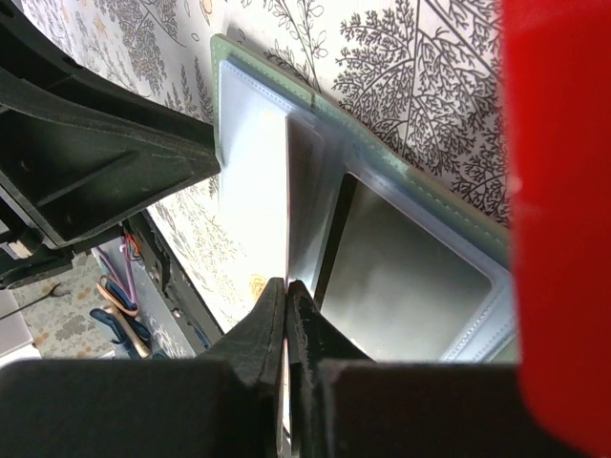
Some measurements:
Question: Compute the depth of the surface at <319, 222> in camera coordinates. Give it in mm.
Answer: About 160 mm from the camera.

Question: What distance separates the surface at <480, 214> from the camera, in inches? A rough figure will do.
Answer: Maybe 4 in.

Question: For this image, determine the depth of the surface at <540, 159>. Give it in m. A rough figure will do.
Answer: About 0.08 m from the camera.

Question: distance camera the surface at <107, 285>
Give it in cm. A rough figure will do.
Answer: 65 cm.

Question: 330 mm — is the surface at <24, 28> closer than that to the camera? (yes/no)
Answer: Yes

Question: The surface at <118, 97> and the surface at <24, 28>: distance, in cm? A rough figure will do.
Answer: Close to 5 cm.

